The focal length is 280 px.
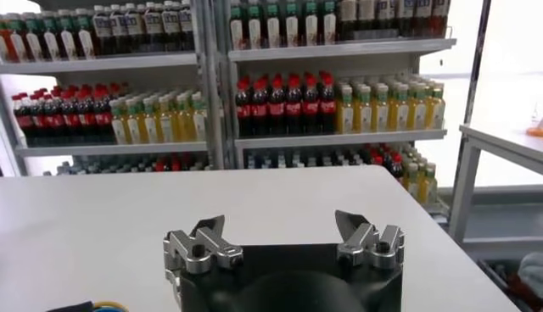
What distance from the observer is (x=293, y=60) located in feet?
4.508

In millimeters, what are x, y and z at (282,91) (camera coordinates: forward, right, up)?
(1150, 31, 276)

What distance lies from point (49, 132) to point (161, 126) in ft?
1.705

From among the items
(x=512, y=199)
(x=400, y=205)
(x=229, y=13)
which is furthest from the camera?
(x=512, y=199)

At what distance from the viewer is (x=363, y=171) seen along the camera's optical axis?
0.640m

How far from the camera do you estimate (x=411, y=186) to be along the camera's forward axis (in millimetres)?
1214

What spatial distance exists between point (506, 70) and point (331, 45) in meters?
1.216

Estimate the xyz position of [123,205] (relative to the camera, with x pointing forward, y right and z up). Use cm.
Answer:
(54.5, -29.4, -9.0)

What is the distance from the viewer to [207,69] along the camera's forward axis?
39.96 inches

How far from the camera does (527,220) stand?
1.907 metres

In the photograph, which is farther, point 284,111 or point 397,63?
point 397,63

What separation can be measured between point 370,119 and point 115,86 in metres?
1.171

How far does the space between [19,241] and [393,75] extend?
4.749 feet

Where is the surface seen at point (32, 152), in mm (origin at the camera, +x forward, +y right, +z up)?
(1246, -1082, 32)

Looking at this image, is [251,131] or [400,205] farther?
[251,131]

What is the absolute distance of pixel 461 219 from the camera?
1064mm

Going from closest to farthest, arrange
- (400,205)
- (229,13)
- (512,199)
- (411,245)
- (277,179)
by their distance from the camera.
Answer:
(411,245), (400,205), (277,179), (229,13), (512,199)

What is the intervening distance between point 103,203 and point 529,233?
233.9 centimetres

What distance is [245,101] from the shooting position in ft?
3.787

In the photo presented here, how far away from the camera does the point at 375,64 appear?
1.385m

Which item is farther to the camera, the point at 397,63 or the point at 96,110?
the point at 397,63

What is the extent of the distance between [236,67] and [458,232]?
1.136 metres

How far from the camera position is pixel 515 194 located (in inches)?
79.19
